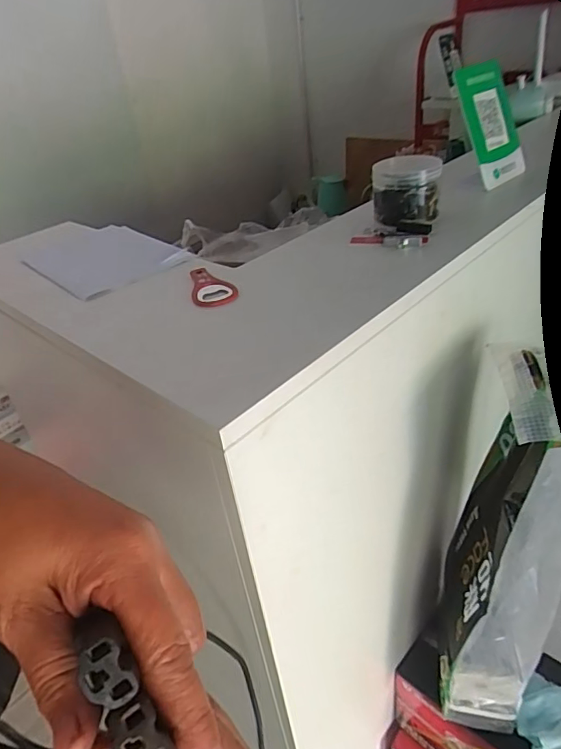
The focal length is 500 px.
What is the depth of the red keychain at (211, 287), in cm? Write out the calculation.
Endpoints: (191, 292), (238, 292)
Real size ≈ 5.0 cm
Size in the image = 238 - 191 = 47 px
Distance = focal length · real size / size in the image = 500 · 5.0 / 47 = 53.2 cm
